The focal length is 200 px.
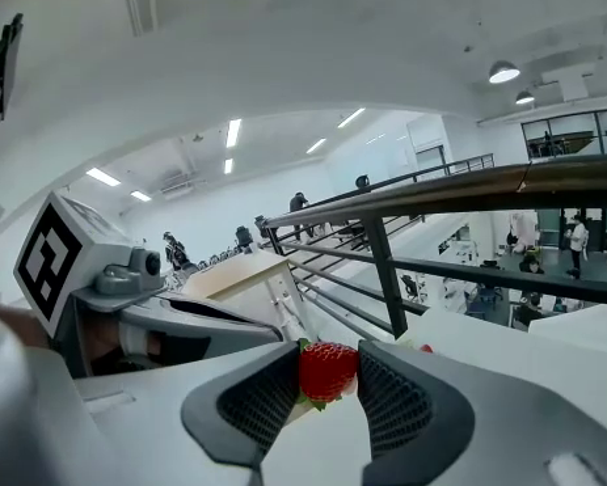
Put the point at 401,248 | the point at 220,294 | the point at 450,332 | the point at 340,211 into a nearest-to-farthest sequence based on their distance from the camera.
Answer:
the point at 450,332
the point at 340,211
the point at 220,294
the point at 401,248

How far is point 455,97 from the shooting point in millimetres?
3191

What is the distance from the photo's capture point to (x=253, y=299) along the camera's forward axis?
2.987m

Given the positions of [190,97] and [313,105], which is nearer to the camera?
[190,97]

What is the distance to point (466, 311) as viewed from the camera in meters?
3.694

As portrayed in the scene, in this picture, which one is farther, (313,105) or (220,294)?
(313,105)

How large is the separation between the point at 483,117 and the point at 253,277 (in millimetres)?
7492

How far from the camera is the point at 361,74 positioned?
2195mm

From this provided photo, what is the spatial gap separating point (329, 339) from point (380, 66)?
3694mm

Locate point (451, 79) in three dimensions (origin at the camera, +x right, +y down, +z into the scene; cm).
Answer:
(323.8, -384.5, 299.6)

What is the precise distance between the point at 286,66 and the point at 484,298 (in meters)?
6.173

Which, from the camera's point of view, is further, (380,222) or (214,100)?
(214,100)

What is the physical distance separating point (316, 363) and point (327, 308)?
1457 mm

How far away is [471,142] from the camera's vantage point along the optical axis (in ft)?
13.598

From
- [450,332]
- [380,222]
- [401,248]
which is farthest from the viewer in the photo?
[401,248]

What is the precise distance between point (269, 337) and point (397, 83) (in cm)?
386.3

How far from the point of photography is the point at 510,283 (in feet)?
0.915

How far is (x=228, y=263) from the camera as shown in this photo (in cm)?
195.0

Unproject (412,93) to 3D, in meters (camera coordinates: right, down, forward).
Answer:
(1.801, -2.640, 2.642)

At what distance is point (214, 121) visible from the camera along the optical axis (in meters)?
1.755

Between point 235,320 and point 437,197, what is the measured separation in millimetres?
432

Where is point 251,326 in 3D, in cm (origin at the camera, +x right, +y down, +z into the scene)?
(-3.8, 5.8, 13.2)

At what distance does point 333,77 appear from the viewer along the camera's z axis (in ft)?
6.793
